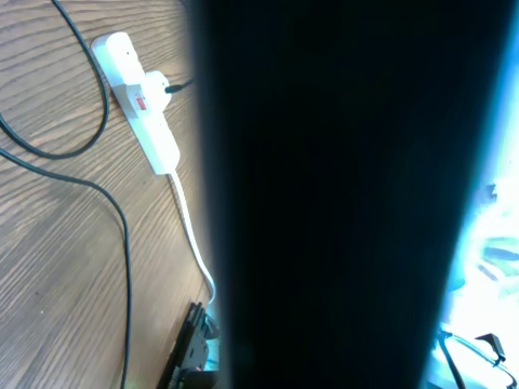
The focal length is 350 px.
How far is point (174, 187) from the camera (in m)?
0.608
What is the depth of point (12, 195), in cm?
30.9
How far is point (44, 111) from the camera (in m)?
0.354
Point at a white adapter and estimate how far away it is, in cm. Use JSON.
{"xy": [136, 85], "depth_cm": 45.7}
